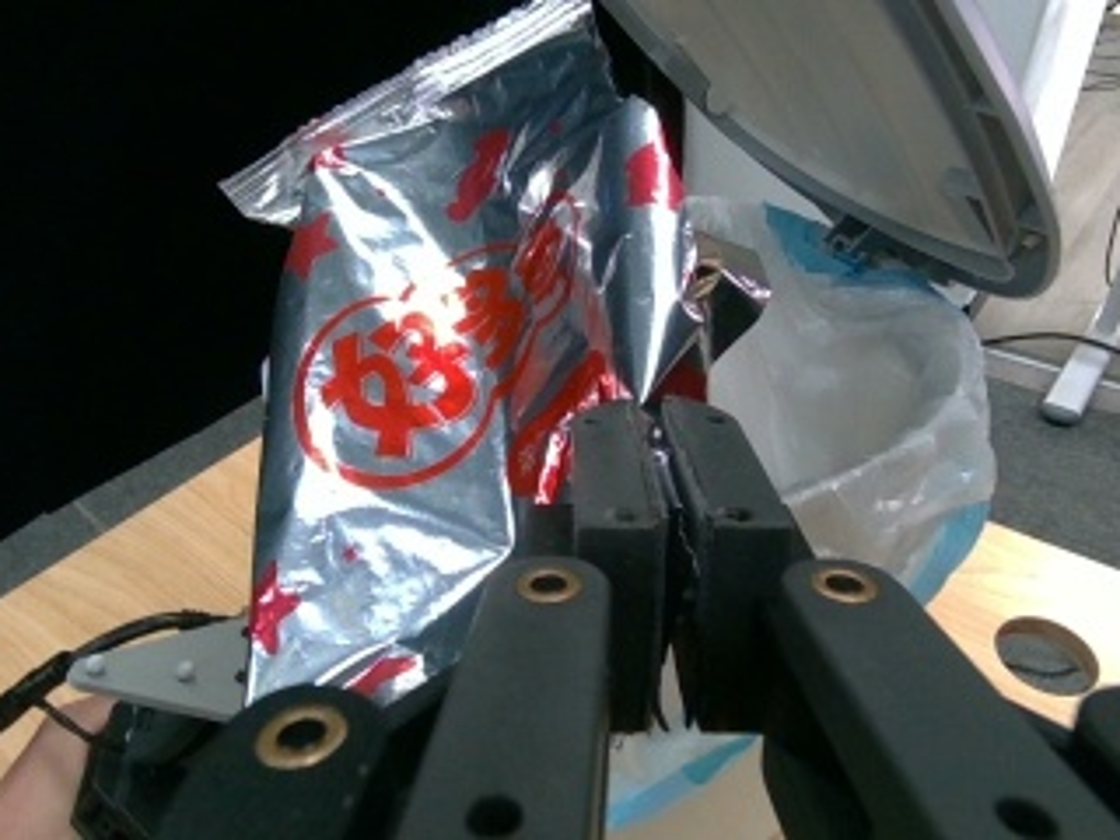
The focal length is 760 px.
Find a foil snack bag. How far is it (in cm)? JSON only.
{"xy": [474, 197], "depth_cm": 15.8}
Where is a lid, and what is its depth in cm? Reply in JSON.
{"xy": [855, 89], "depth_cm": 19.7}
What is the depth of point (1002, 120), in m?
0.139
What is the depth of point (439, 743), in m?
0.054
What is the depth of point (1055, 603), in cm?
43.2
